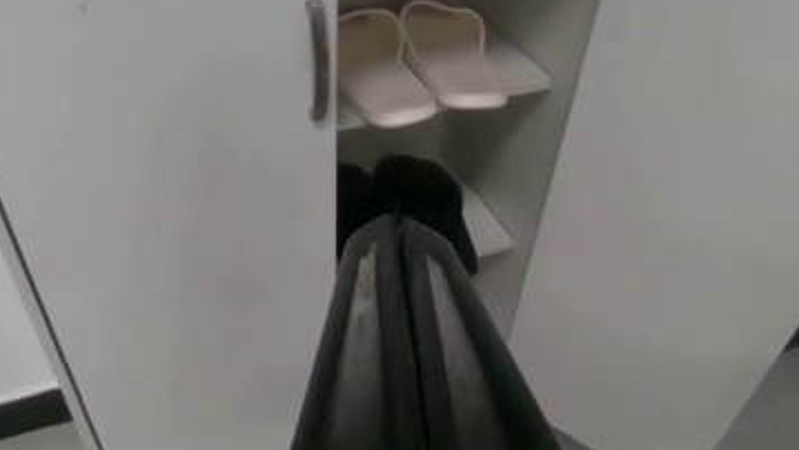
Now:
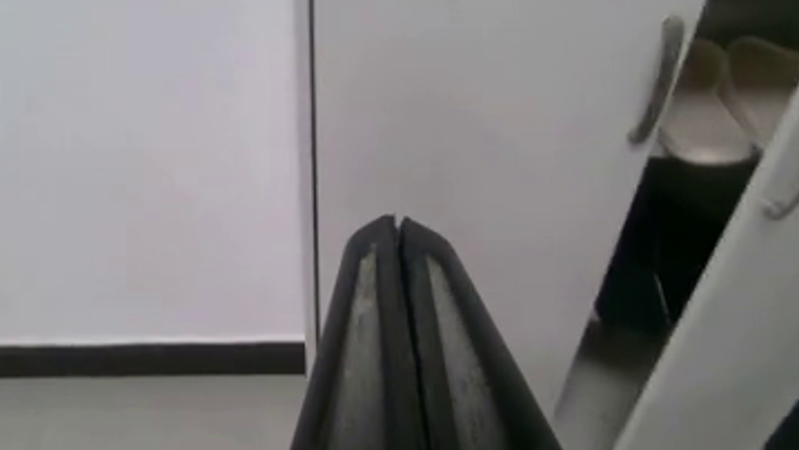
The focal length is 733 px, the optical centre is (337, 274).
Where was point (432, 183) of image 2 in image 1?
[132, 197]
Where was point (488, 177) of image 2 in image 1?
[188, 179]
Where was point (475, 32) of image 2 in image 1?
[119, 41]
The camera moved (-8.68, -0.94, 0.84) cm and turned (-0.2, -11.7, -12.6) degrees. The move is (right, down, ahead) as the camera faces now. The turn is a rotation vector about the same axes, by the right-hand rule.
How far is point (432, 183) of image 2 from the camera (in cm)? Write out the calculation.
In image 1: (132, 197)
Lens distortion: small
With the camera's turn undone = (132, 197) rotated by (0.2, 11.7, 12.6) degrees = (307, 172)
Disparity in x = 307 − 432 = -125 px
Pixels from centre = 307 − 337 = -30 px
Depth = (focal length × move right − pixels from centre × move ahead) ÷ disparity = (733 × (-8.68) − (-30) × 0.84) ÷ (-125) = (-6362.44 − (-25.2)) ÷ (-125) = -6337.24 ÷ (-125) = 50.7 cm
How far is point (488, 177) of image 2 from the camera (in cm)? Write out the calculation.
In image 1: (188, 179)
Lens distortion: small
With the camera's turn undone = (188, 179) rotated by (0.2, 11.7, 12.6) degrees = (363, 165)
Disparity in x = 363 − 488 = -125 px
Pixels from centre = 363 − 337 = 26 px
Depth = (focal length × move right − pixels from centre × move ahead) ÷ disparity = (733 × (-8.68) − 26 × 0.84) ÷ (-125) = (-6362.44 − 21.84) ÷ (-125) = -6384.28 ÷ (-125) = 51.1 cm
